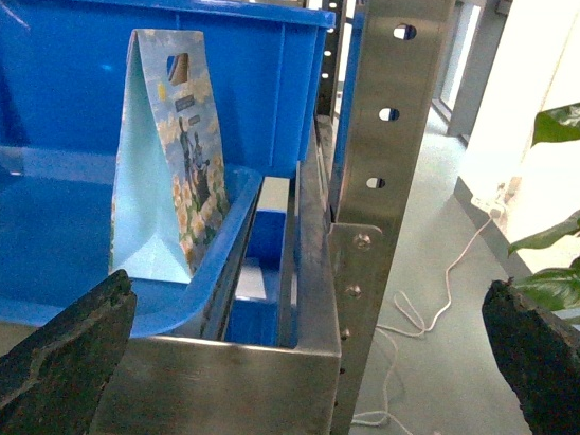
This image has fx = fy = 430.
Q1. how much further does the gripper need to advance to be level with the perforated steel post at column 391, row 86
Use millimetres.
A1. 179 millimetres

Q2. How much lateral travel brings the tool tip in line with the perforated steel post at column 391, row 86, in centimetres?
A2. right by 6.0 centimetres

